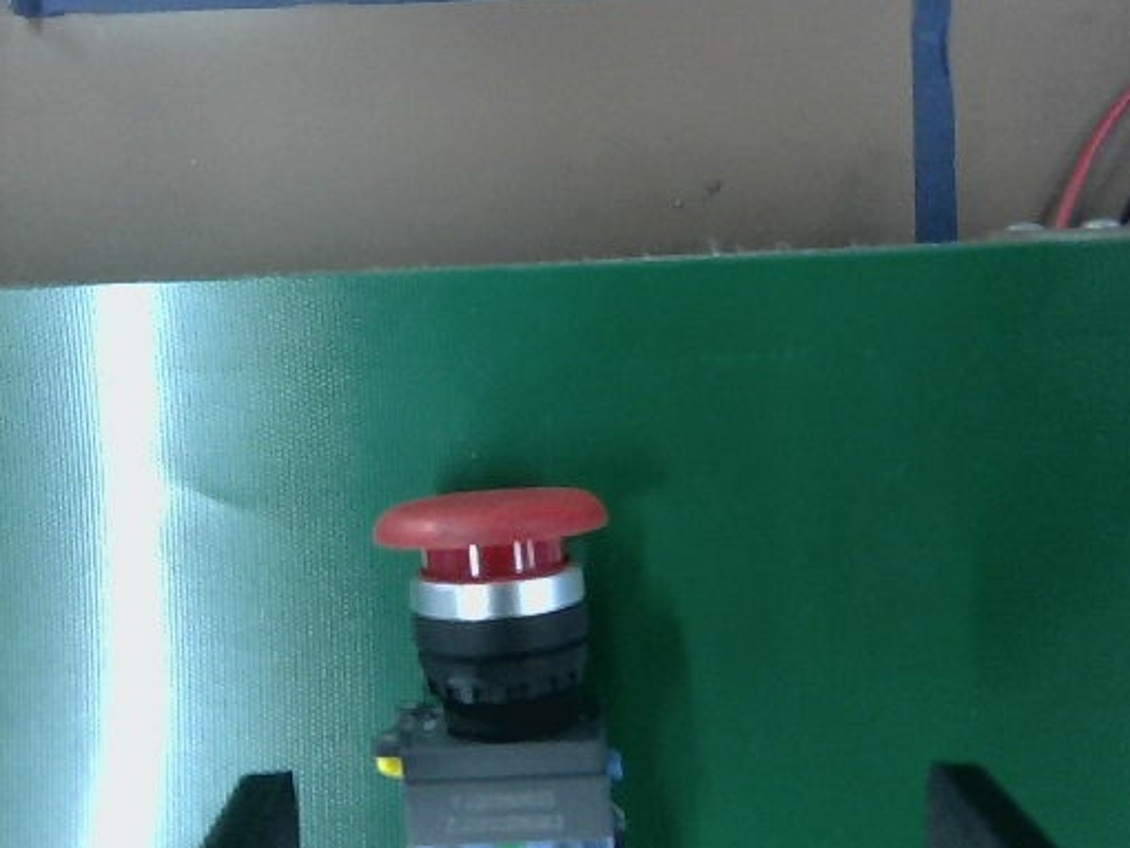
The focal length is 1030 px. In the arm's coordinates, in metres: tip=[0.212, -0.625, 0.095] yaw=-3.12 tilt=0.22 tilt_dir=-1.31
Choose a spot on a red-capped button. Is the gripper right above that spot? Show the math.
Red-capped button: at (486, 654)
Where the gripper would land: (604, 774)
Offset right in the image ≈ -0.020 m
Offset up in the image ≈ 0.019 m
Image right, in the arm's axes = (cos(yaw), sin(yaw)) = (cos(-3.12), sin(-3.12)) = (-1.000, -0.022)
Image up, in the arm's axes = (-sin(yaw), cos(yaw)) = (0.022, -1.000)
Move = offset right × image right + offset up × image up = -0.020 × (-1.000, -0.022) + 0.019 × (0.022, -1.000) = (0.020, -0.019) m
New position = tip + move = (0.212, -0.625) + (0.020, -0.019) = (0.232, -0.644) m
Distance to move = √(0.020² + (-0.019)²) = 0.028 m
Lined up (within 0.02 m)? 0.028 ≥ 0.02, so no
